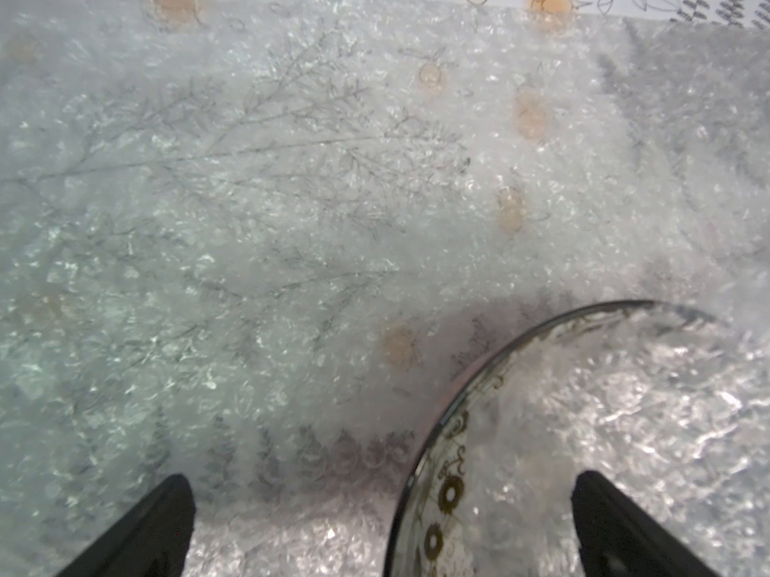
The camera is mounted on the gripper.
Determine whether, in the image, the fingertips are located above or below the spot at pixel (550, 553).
above

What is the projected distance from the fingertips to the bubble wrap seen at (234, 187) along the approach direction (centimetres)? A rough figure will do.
around 7 centimetres

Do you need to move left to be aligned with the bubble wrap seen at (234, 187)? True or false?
true

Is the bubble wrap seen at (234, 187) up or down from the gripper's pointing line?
up

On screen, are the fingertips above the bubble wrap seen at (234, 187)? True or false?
false

